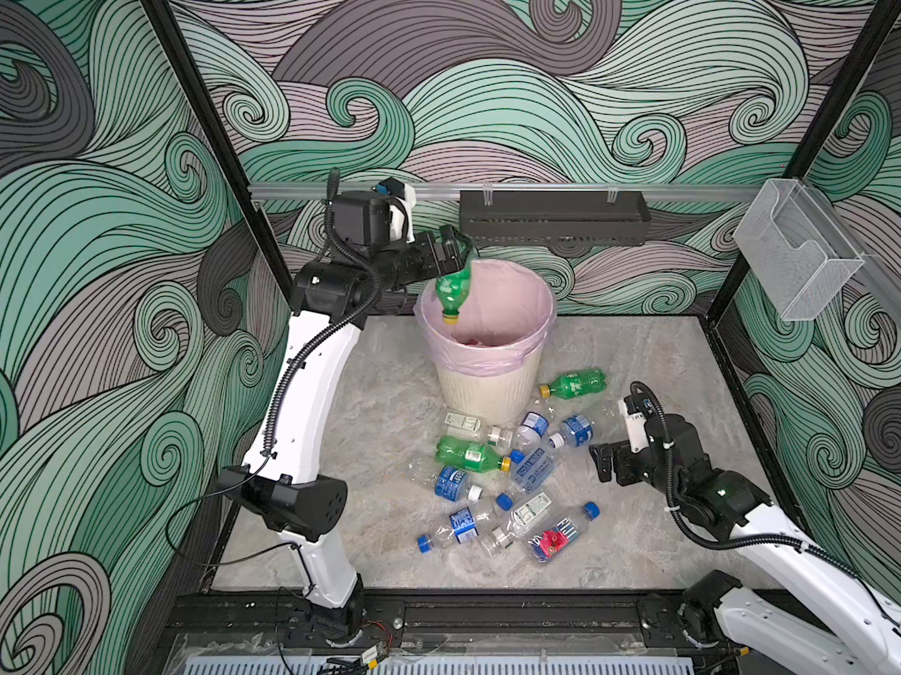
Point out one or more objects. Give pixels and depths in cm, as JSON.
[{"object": "green bottle near bin", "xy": [591, 381], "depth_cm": 102.7}, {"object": "soda water blue bottle", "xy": [535, 468], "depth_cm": 88.1}, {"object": "white ribbed waste bin", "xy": [500, 397], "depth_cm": 91.2}]
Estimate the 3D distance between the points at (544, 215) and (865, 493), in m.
0.815
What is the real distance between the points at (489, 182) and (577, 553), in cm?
79.3
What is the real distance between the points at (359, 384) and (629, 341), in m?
0.724
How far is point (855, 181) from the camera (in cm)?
80.1
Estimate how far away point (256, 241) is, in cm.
104.6
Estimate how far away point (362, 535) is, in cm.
85.2
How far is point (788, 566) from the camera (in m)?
0.479
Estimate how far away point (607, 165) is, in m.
0.938
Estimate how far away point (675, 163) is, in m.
0.937
